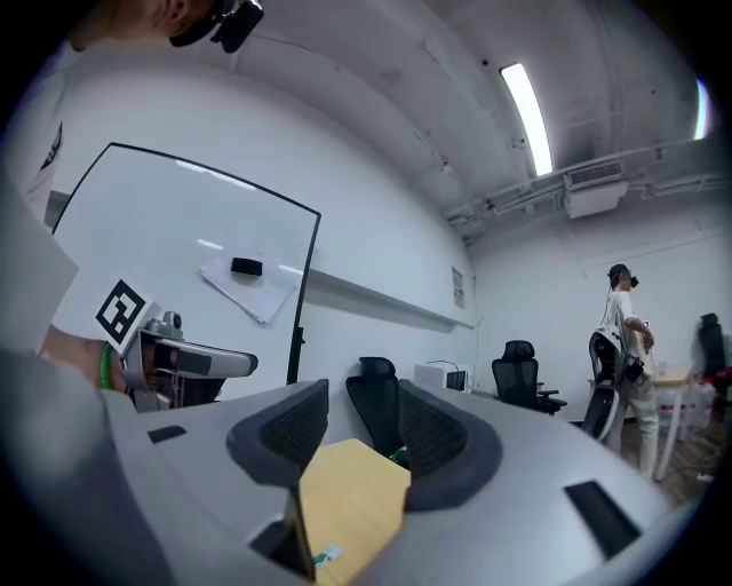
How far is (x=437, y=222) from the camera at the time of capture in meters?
2.151

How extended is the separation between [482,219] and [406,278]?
2.042m

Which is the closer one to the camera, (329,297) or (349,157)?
(329,297)

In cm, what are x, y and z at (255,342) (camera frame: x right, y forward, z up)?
(-39.8, 55.6, -16.6)

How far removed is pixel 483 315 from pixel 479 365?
79.2 cm

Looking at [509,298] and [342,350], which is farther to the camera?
[509,298]

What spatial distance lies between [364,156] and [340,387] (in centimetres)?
198.2

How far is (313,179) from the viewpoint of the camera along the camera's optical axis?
1.002 meters

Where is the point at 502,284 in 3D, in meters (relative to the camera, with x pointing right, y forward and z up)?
(2.153, 2.299, 0.196)

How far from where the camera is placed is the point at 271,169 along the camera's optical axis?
815 mm

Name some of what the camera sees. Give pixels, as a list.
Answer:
- table [349, 498]

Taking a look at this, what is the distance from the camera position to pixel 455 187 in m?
1.886

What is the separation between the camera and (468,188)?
2.004 meters

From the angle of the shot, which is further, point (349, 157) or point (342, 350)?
point (349, 157)

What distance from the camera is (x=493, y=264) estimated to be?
2.474 m

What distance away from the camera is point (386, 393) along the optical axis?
109.8cm

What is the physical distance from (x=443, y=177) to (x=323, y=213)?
173.6 centimetres

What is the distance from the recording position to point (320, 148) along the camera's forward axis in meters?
1.077
